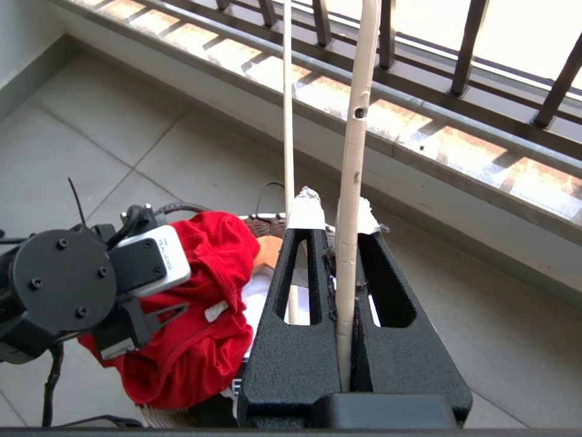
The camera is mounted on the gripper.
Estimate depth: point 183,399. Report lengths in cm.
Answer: 43.4 cm.
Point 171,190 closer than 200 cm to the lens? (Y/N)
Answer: Y.
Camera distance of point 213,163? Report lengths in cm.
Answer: 104.8 cm.
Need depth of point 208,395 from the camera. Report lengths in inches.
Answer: 17.0 in.
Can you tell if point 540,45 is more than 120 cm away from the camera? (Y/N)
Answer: N.
